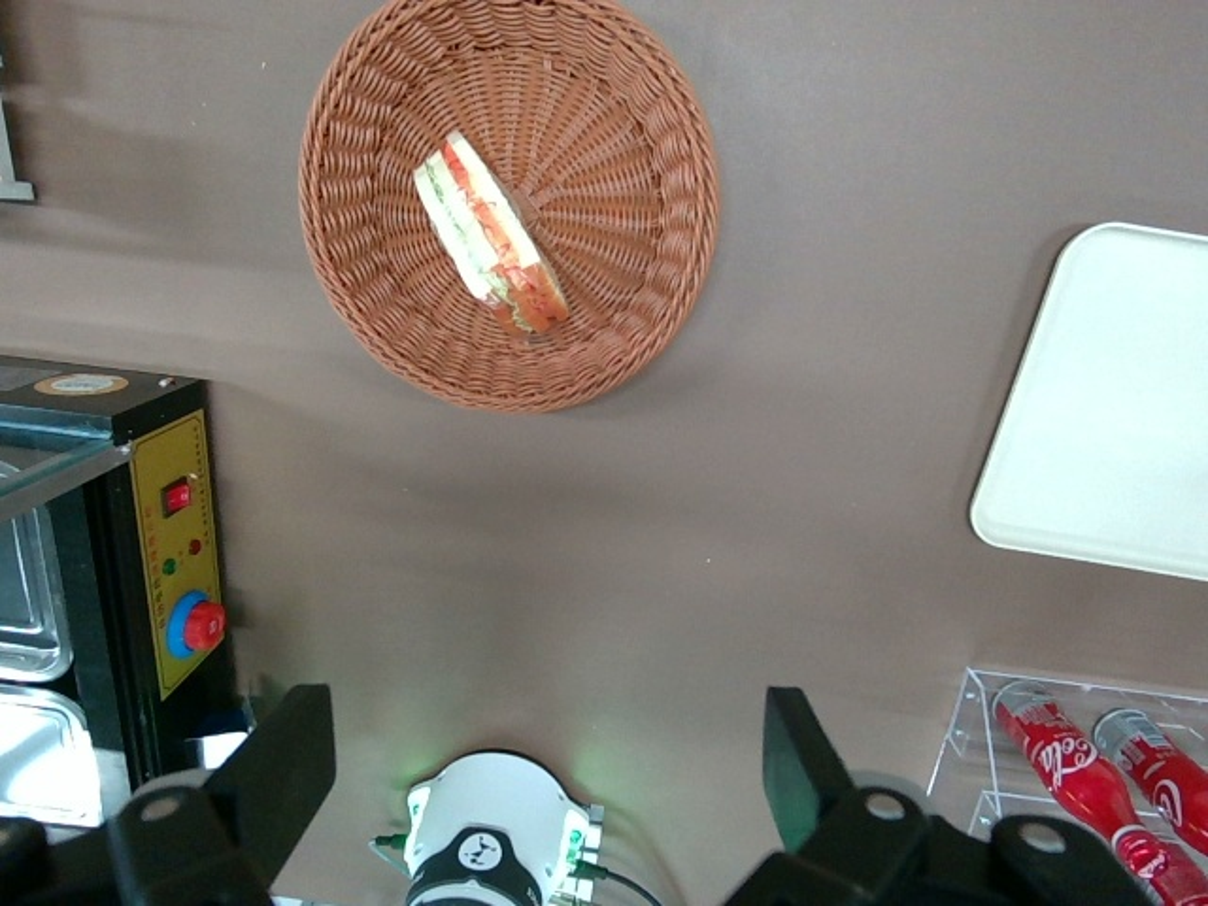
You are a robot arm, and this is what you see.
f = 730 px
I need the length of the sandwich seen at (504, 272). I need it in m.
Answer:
around 0.146 metres
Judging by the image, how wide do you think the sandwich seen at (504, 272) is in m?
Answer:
around 0.048 metres
